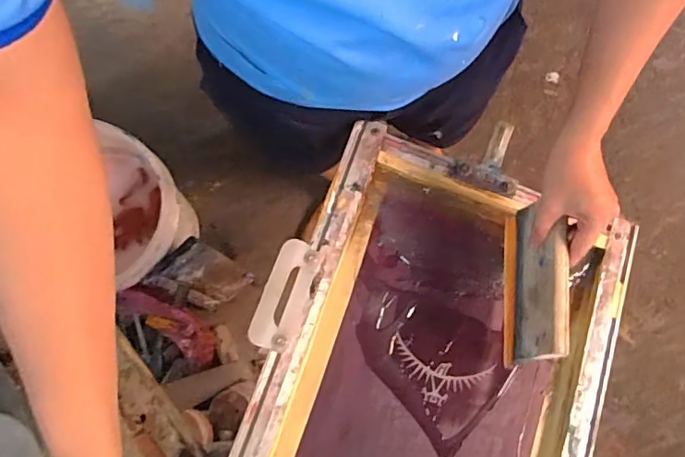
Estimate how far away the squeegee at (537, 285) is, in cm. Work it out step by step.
Edge pixels: (534, 203), (534, 361)
Physical size ≈ 17.9 cm
Size in pixels = 361 - 203 = 158 px
Focal length ≈ 530 px
Depth = focal length × physical size / size in pixels = 530 × 17.9 / 158 = 60.0 cm
